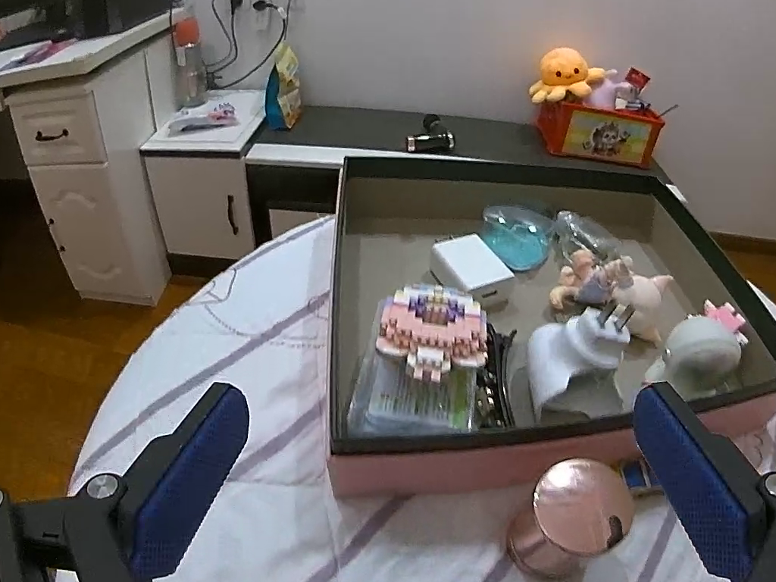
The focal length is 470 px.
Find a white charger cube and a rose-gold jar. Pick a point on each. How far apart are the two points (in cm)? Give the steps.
White charger cube: at (467, 264), depth ≈ 31.1 cm
Rose-gold jar: at (580, 514), depth ≈ 16.2 cm
Offset in the image plane ≈ 10.6 cm
Depth offset = 31.1 - 16.2 = 14.9 cm
Distance = sqrt(offset in the image plane^2 + depth offset^2) = sqrt(10.6^2 + 14.9^2) = 18.3 cm
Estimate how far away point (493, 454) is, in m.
0.185
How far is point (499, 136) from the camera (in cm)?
131.4
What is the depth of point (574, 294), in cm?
31.5
